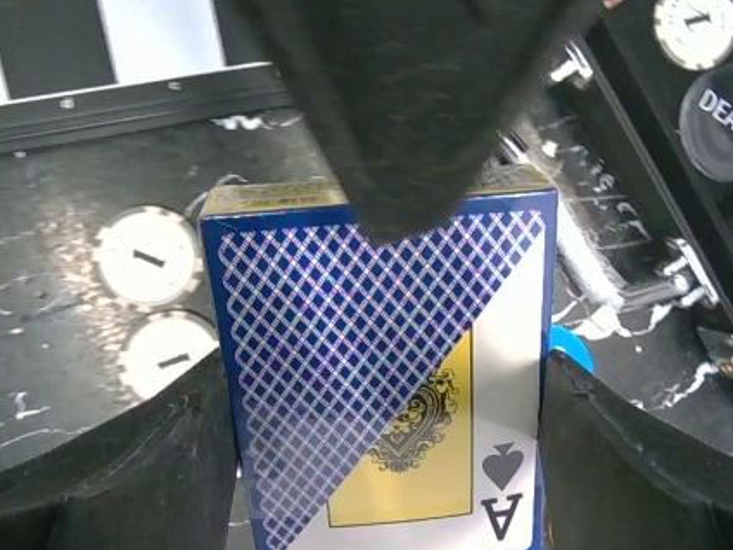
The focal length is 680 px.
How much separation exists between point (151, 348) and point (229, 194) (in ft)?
0.487

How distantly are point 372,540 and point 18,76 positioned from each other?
0.187 meters

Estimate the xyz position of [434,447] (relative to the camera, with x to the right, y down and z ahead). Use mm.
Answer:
(14, 35, 139)

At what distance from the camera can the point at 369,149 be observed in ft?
0.282

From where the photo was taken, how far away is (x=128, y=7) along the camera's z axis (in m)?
0.229

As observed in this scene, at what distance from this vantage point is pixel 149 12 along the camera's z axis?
23.1 centimetres

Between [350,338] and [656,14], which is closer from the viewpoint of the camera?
[350,338]

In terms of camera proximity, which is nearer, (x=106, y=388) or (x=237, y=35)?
(x=237, y=35)

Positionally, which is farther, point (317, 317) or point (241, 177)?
point (241, 177)

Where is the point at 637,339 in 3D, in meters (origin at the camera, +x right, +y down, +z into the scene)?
(0.122, 0.029, 0.299)

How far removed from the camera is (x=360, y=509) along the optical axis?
0.144 meters

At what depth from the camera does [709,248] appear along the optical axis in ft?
0.852

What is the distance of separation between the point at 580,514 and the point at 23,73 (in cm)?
21.7

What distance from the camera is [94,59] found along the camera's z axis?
0.754 ft

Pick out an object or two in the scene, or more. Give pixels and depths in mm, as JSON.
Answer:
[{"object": "chessboard", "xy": [71, 26], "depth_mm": 227}, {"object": "blue card deck", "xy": [382, 372], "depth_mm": 132}]

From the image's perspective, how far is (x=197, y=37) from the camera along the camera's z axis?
234mm

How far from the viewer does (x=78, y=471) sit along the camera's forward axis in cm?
8.2

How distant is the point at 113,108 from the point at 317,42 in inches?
7.08
